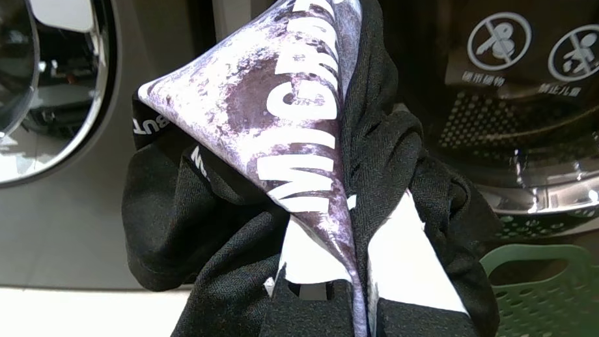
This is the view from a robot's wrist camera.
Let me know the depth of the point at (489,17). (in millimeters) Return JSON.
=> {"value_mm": 360}
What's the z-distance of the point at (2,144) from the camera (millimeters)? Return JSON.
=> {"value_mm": 507}
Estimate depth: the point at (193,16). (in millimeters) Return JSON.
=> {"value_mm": 435}
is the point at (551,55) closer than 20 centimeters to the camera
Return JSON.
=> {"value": false}
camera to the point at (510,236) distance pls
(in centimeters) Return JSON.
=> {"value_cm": 53.1}
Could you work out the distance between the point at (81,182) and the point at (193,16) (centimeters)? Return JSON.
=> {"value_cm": 28.7}
